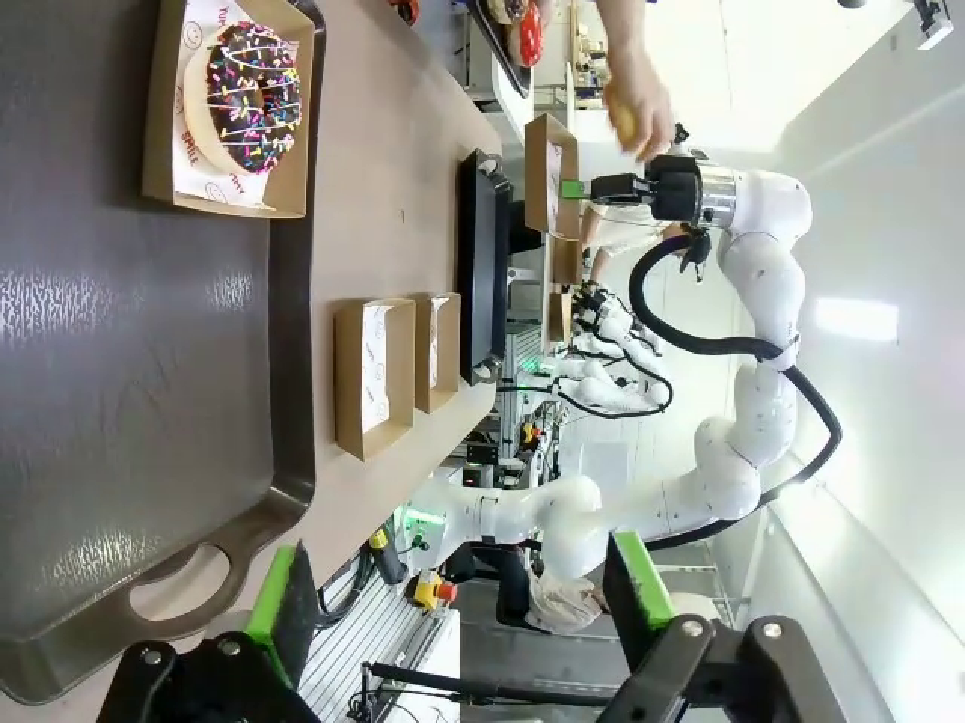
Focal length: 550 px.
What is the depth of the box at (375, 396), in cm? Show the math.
Physical span ≈ 15.8 cm
Edge pixels: (375, 300), (375, 455)
Apparent span = 455 - 300 = 155 px
Depth = focal length · physical span / apparent span = 550 · 15.8 / 155 = 56.1 cm
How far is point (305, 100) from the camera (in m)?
0.330
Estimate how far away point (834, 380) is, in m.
2.824
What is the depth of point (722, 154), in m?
3.915
